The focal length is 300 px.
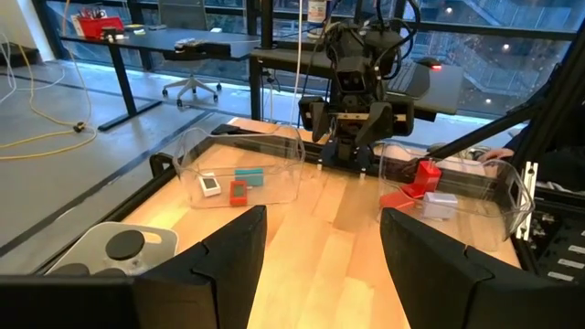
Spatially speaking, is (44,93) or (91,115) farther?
(44,93)

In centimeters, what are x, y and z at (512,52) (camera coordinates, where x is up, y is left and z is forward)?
(108.5, -204.9, 276.4)

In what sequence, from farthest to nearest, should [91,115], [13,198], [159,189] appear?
[91,115]
[13,198]
[159,189]

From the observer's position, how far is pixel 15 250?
1533 mm

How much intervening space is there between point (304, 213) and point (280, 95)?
2.567 m

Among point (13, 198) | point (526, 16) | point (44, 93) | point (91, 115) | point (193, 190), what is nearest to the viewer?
point (193, 190)

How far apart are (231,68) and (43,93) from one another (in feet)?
7.015

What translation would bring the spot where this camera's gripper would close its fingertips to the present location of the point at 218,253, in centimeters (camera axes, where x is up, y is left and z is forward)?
(-0.1, 2.8, -4.1)

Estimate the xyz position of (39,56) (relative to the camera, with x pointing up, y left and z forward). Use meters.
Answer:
(1.579, 3.628, 4.158)

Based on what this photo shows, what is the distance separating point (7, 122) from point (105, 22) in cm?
148.0

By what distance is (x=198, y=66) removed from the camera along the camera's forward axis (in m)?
3.588

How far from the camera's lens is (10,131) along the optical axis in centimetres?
258.6

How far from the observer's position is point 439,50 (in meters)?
2.951

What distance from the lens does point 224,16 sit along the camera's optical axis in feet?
11.025

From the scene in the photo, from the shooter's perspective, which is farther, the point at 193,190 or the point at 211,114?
the point at 211,114

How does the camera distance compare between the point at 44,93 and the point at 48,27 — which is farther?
the point at 48,27

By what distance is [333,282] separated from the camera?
472 millimetres

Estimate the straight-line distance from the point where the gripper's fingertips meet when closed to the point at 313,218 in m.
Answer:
0.492

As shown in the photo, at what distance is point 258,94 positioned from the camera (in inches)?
97.31

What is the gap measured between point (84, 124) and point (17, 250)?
1542mm

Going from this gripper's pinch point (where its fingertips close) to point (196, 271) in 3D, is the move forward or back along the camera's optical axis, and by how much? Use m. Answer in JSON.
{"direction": "back", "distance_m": 0.049}

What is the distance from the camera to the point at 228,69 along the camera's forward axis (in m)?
3.643

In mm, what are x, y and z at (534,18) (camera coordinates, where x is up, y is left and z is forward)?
(1323, -2126, 2607)

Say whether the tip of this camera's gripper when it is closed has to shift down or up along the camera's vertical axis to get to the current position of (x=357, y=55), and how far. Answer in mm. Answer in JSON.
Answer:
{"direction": "up", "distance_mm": 207}

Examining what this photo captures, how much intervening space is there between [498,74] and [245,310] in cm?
358.9

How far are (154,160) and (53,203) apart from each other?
166.4 centimetres

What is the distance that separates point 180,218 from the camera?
22.75 inches
